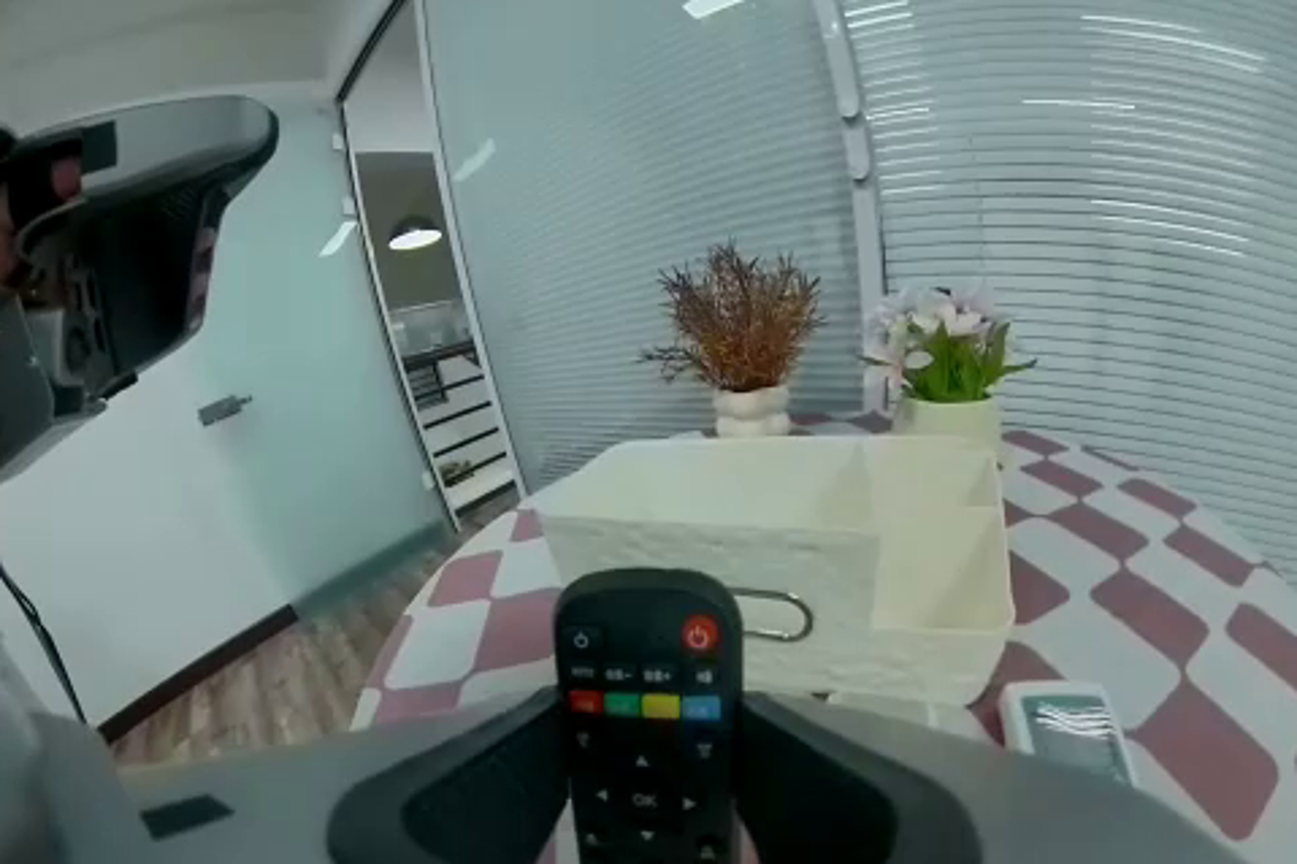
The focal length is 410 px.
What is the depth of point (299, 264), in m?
1.284
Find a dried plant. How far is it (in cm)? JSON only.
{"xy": [745, 318], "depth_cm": 46.7}
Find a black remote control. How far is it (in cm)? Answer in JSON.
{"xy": [648, 645], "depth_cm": 9.1}
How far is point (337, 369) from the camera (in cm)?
149.5
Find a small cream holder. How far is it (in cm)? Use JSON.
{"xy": [859, 553], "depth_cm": 15.1}
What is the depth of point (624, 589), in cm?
9.2
